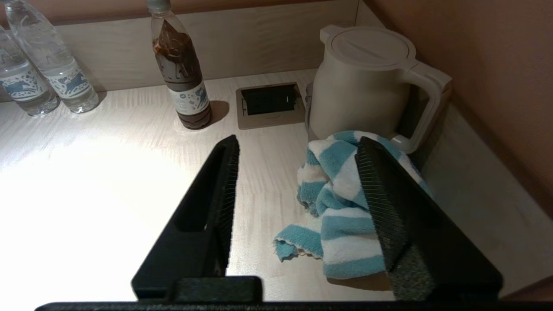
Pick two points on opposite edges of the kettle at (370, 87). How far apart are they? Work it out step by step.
Physical span ≈ 17.3 cm
Opposite edges: (314, 79), (448, 98)
Span in pixels = √((448 − 314)² + (98 − 79)²) = 135 px
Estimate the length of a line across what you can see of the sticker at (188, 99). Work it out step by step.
Physical span ≈ 5.8 cm
Opposite edges: (174, 103), (207, 95)
Span in pixels = √((207 − 174)² + (103 − 95)²) = 34 px
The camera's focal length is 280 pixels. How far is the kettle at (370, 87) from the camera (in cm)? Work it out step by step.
Distance = focal length × physical span / span in pixels = 280 × 17.3 / 135 = 35.9 cm
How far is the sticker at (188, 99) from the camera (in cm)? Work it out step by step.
Distance = focal length × physical span / span in pixels = 280 × 5.8 / 34 = 47.8 cm
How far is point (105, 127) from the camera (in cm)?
55.7
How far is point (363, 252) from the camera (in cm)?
31.0
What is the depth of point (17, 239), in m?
0.41
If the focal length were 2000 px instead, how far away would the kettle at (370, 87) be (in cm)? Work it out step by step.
Distance = focal length × physical span / span in pixels = 2000 × 17.3 / 135 = 256.3 cm
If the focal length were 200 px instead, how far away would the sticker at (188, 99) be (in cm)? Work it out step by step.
Distance = focal length × physical span / span in pixels = 200 × 5.8 / 34 = 34.1 cm
